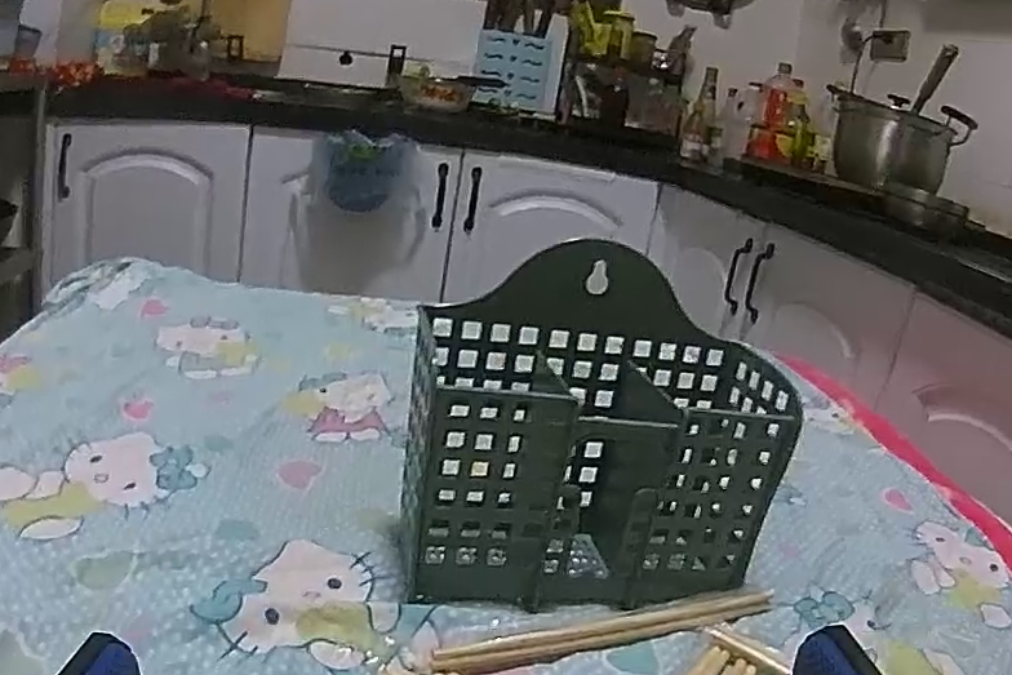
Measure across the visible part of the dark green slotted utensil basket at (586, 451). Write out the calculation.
True span: about 17.4 cm
Edge pixels: (592, 601), (616, 244)
Apparent span = sqrt((616 - 592)^2 + (601 - 244)^2) = 358 px
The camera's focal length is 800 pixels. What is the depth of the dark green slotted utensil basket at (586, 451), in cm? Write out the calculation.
Depth = focal length * true span / apparent span = 800 * 17.4 / 358 = 38.9 cm
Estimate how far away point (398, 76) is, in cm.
174.8
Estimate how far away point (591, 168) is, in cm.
150.7
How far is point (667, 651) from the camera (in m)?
0.346
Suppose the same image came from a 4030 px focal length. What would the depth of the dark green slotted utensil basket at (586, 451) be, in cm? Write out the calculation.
Depth = focal length * true span / apparent span = 4030 * 17.4 / 358 = 195.9 cm
